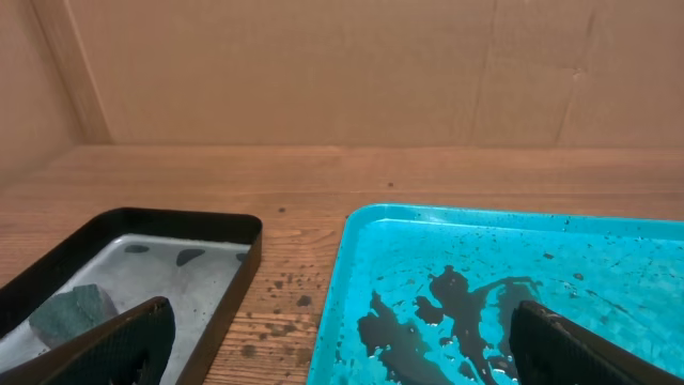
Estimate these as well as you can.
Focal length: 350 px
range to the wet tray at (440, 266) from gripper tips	26.5cm
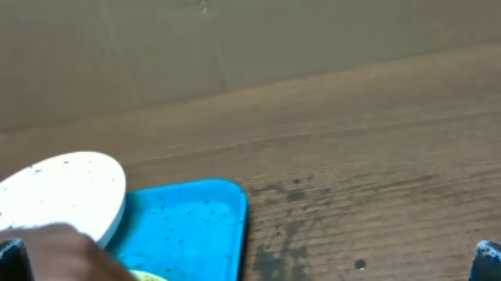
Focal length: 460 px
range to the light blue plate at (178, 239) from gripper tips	30.9cm
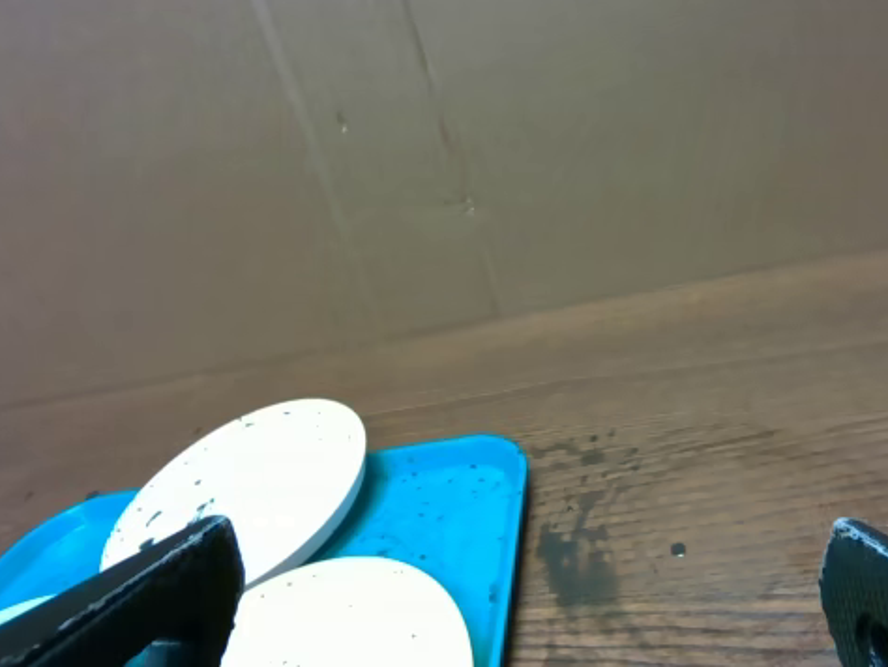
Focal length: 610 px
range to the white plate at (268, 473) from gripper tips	42.4cm
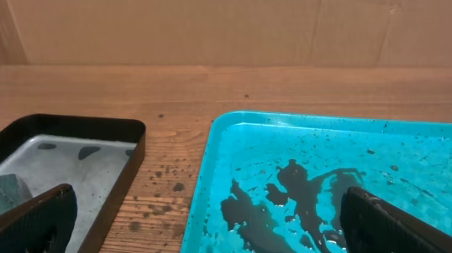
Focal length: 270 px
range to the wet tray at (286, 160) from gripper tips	26.5cm
